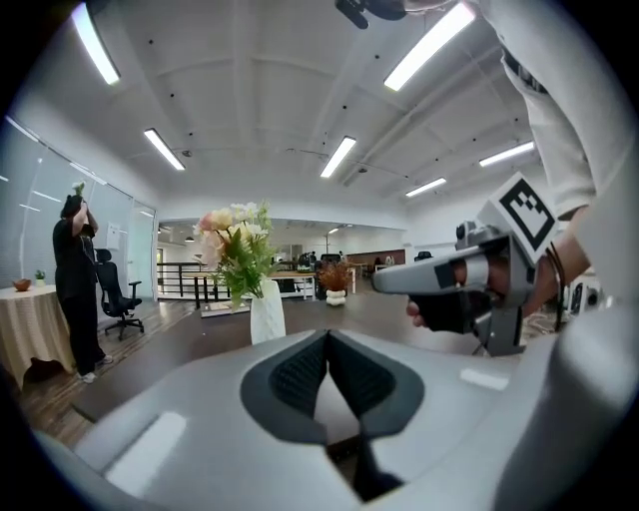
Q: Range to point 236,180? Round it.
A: roughly 3.4 m
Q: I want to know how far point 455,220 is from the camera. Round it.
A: roughly 3.6 m
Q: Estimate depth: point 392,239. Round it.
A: roughly 6.0 m
